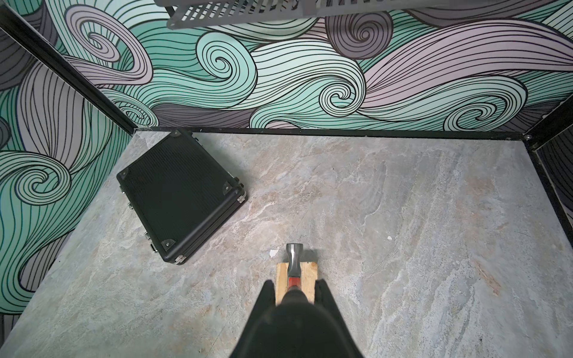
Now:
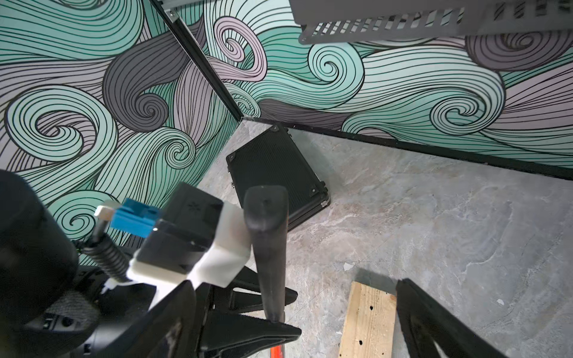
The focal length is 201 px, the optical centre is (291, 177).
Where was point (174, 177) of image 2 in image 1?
[38, 216]
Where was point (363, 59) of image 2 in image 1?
[251, 53]
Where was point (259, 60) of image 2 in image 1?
[140, 59]
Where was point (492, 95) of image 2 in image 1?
[356, 80]
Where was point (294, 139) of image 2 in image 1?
[201, 142]
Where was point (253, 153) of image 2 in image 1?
[153, 164]
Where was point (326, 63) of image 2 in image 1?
[217, 59]
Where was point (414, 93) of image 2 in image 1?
[302, 83]
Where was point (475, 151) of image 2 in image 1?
[357, 127]
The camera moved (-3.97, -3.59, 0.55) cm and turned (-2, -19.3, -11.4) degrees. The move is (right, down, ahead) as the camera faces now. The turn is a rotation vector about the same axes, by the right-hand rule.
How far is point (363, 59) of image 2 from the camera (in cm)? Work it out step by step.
Match in image 1: (251, 53)
Lens distortion: small, but non-square pixels can throw off triangulation
Estimated depth ≈ 43.6 cm
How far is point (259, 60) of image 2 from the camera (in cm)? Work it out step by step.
Match in image 1: (140, 59)
Lens distortion: small, but non-square pixels can throw off triangulation
Estimated depth ≈ 57.3 cm
